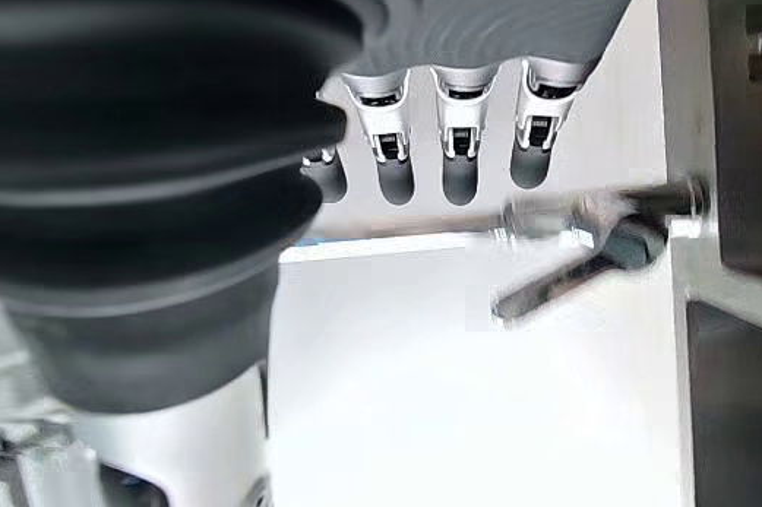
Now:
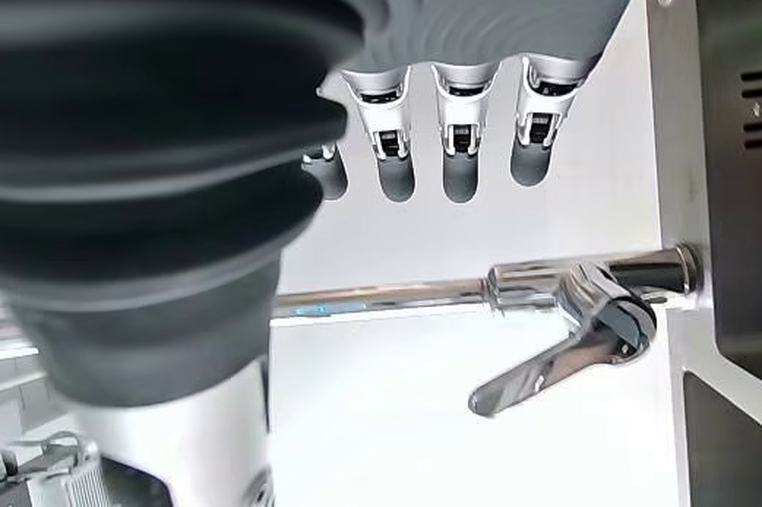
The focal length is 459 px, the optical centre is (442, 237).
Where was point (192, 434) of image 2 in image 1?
on the gripper
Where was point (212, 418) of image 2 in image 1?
on the gripper
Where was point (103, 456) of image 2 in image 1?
on the gripper
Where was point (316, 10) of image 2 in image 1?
on the gripper
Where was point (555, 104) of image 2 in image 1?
on the gripper
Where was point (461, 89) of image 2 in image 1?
on the gripper
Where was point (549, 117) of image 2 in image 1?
on the gripper
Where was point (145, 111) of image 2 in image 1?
on the gripper
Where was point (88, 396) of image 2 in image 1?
on the gripper
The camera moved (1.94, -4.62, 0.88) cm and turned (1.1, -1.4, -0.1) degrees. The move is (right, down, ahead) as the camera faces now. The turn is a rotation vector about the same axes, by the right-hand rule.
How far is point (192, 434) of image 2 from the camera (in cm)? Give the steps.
In image 1: it moves with the camera, so can't triangulate
Depth: about 7.5 cm
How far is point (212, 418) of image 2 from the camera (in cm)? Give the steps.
In image 1: it moves with the camera, so can't triangulate
Depth: about 7.5 cm
